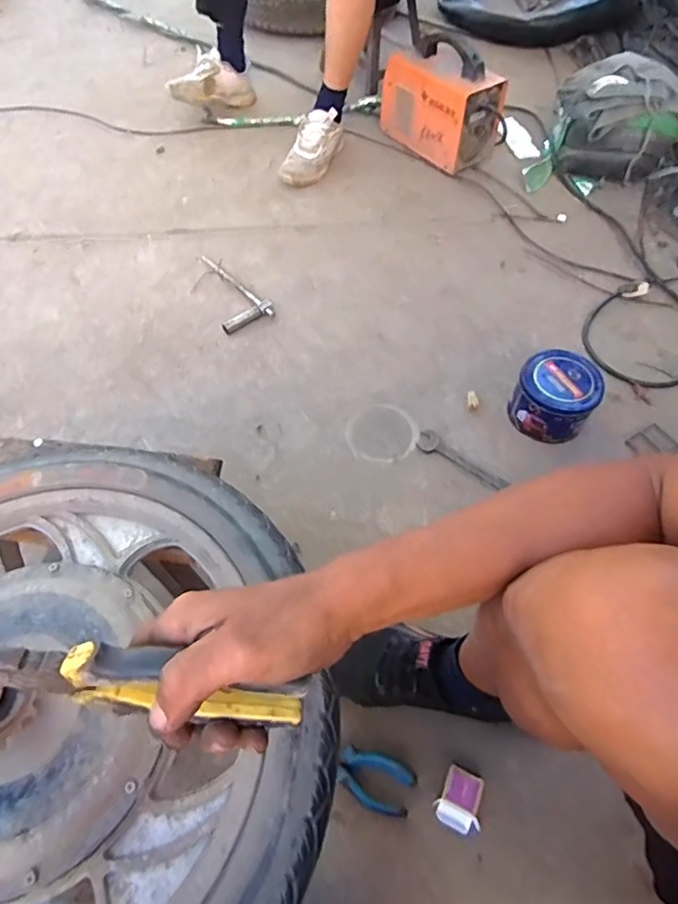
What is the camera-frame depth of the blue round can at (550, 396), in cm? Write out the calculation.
Edge pixels: (510, 396), (604, 396)
Actual size parallel to the image plane ≈ 15.1 cm
Apparent size = 604 − 510 = 94 px
Focal length ≈ 540 px
Depth = focal length × actual size / apparent size = 540 × 15.1 / 94 = 86.7 cm
